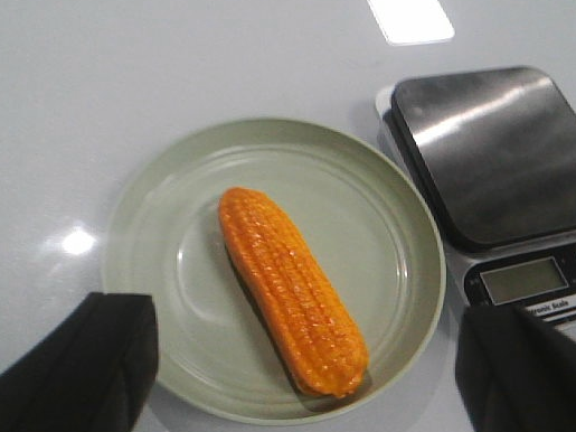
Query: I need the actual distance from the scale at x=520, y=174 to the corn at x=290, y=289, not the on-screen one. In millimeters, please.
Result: 183mm
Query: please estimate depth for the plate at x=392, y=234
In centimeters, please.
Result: 35.6cm
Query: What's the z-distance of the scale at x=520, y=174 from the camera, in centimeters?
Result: 36.1cm
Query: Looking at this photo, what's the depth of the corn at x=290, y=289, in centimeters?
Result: 29.0cm
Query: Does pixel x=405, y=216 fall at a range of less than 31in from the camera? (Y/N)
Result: Y
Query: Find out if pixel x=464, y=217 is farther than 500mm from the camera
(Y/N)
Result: N
